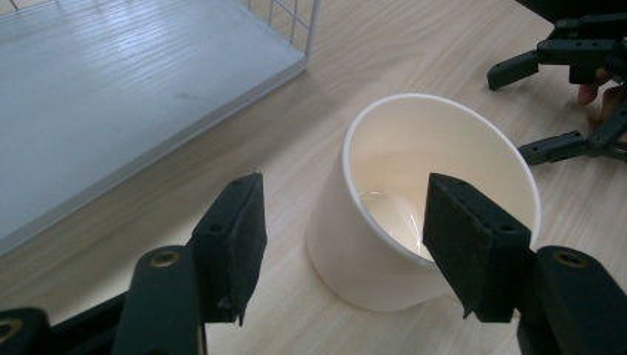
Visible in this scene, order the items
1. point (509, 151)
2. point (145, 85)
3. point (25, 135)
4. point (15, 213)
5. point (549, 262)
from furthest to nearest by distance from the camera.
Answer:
point (145, 85) > point (25, 135) > point (15, 213) > point (509, 151) > point (549, 262)

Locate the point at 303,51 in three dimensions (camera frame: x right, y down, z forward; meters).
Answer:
(-0.009, -0.109, 0.275)

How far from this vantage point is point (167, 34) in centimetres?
23.7

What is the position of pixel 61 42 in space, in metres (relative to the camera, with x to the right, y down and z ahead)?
(-0.171, -0.092, 0.216)

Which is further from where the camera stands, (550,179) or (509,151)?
(550,179)

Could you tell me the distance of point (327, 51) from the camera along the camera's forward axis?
0.930 ft

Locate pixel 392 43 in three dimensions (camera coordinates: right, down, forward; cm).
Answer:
(7.5, -12.8, 30.6)

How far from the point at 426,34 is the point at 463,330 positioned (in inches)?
10.71

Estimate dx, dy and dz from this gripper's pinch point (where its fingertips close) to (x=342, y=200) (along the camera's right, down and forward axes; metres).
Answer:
(0.001, 0.001, 0.008)

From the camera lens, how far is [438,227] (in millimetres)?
91

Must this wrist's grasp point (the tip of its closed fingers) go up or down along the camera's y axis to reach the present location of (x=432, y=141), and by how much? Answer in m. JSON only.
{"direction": "up", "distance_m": 0.026}

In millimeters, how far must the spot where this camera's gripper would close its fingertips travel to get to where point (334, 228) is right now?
27

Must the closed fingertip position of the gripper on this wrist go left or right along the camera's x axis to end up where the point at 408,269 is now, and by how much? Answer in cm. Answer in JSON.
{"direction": "right", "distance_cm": 2.3}

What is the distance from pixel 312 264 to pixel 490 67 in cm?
26.8

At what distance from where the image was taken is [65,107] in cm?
19.3

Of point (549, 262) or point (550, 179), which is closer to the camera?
point (549, 262)

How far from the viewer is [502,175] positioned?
0.473ft

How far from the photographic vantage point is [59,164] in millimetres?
175

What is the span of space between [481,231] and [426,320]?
0.452ft

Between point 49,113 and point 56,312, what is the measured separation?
114 millimetres

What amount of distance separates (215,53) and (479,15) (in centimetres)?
30.3

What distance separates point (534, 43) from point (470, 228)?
14.95 inches

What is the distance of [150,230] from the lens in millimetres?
184

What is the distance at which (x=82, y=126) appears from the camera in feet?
0.620

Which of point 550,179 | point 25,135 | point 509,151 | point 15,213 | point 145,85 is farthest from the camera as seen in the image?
point 550,179

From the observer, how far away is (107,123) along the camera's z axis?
193 millimetres

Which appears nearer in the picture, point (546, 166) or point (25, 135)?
point (25, 135)
